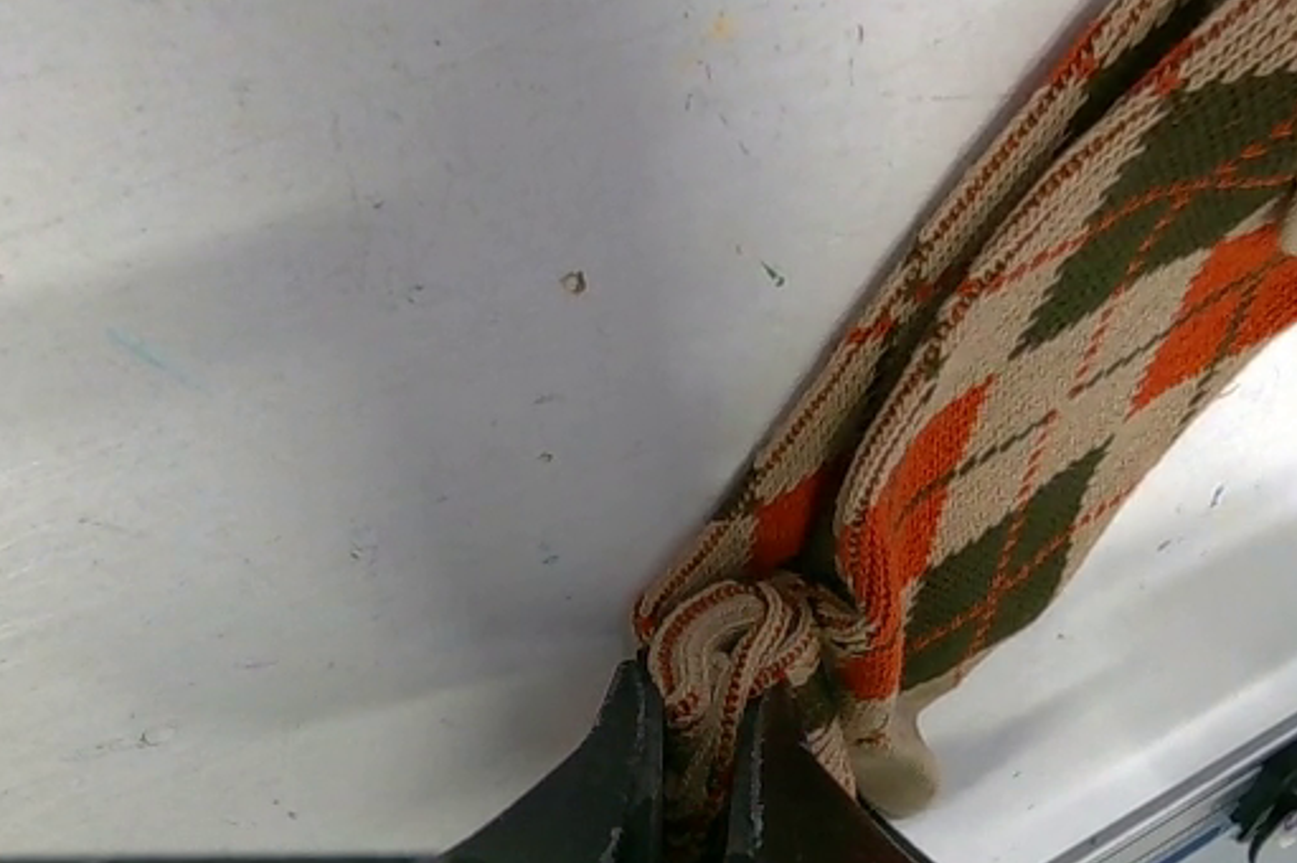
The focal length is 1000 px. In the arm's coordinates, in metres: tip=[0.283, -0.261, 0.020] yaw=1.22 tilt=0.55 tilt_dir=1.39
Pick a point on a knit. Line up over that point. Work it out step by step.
Knit: at (1262, 123)
Where the gripper would land: (678, 631)
Error right in the picture ≈ 0.075 m
Error up in the picture ≈ 0.071 m
Picture right, in the arm's axes = (cos(yaw), sin(yaw)) = (cos(1.22), sin(1.22)) = (0.344, 0.939)
Picture up, in the arm's axes = (-sin(yaw), cos(yaw)) = (-0.939, 0.344)
Move = error right × picture right + error up × picture up = 0.075 × (0.344, 0.939) + 0.071 × (-0.939, 0.344) = (-0.041, 0.095) m
New position = tip + move = (0.283, -0.261) + (-0.041, 0.095) = (0.242, -0.166) m
Distance to move = √((-0.041)² + 0.095²) = 0.103 m
Lined up to begin with (within 0.02 m)? 0.103 ≥ 0.02, so no
